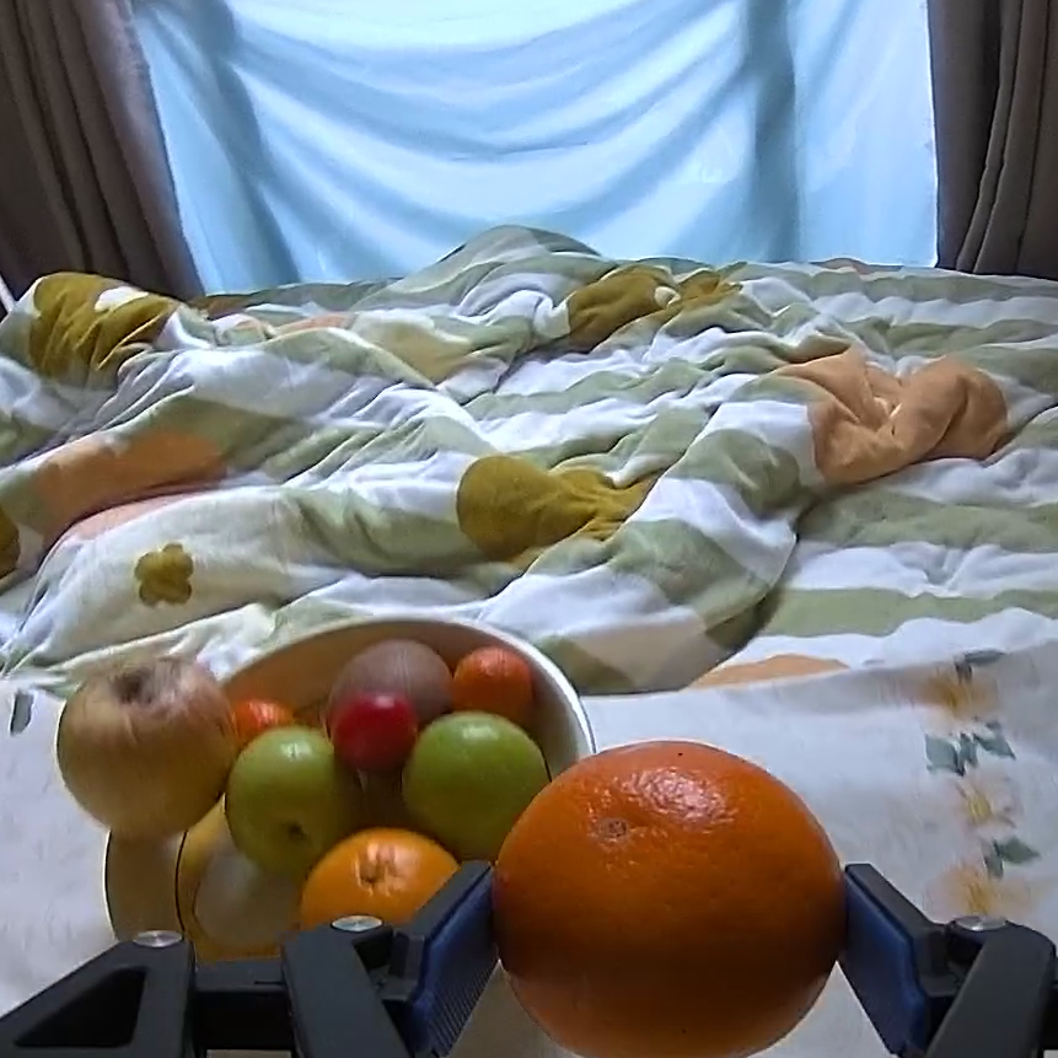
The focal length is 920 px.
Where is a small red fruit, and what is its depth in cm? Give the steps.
Position in the image: (375, 729)
Opposite edges: (374, 692), (374, 774)
Span in pixels = 774 - 692 = 82 px
Actual span: about 2.9 cm
Depth = focal length * actual span / span in pixels = 920 * 2.9 / 82 = 32.5 cm
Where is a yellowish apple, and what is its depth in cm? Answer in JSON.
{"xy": [148, 757], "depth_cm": 27.9}
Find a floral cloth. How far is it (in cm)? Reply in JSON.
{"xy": [1004, 794], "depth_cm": 32.5}
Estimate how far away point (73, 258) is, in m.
1.226
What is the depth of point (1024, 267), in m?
1.180
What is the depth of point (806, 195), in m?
1.308
